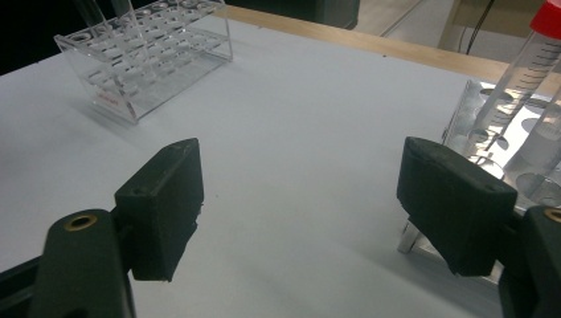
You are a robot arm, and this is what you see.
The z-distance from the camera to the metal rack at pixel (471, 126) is 6.3 inches.
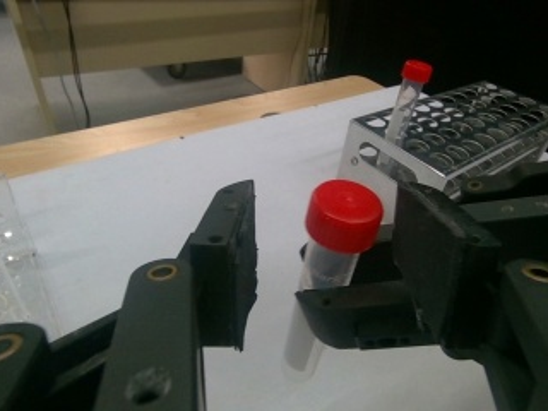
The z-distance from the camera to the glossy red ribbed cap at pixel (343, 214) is 3.9 inches.
